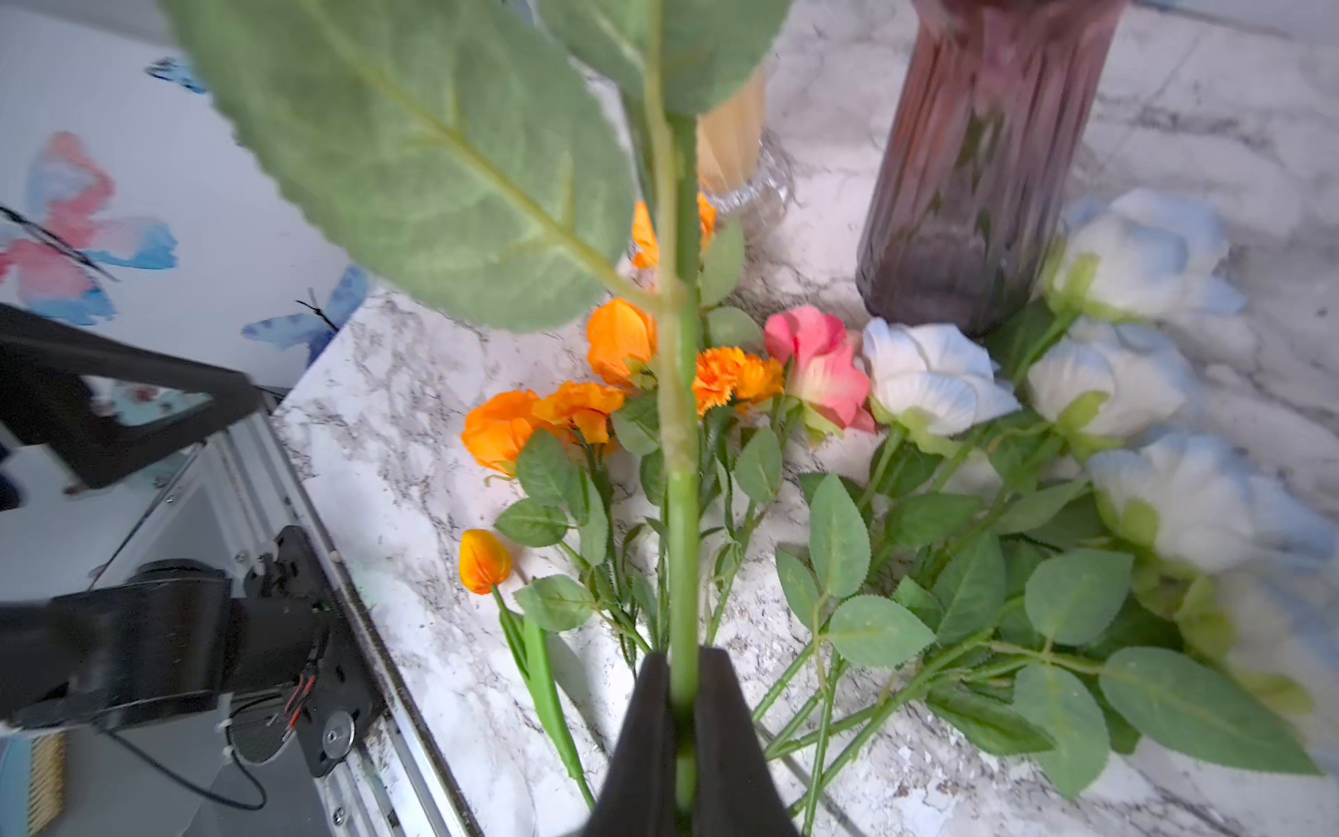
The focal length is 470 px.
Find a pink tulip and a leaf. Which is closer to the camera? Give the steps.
Pink tulip: pixel (806, 335), depth ≈ 28.2 cm
Leaf: pixel (1178, 702), depth ≈ 19.2 cm
Comparison: 19.2 < 28.2
Answer: leaf
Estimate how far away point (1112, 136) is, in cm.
30.9
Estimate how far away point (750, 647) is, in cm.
29.5
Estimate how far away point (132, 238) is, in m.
0.423
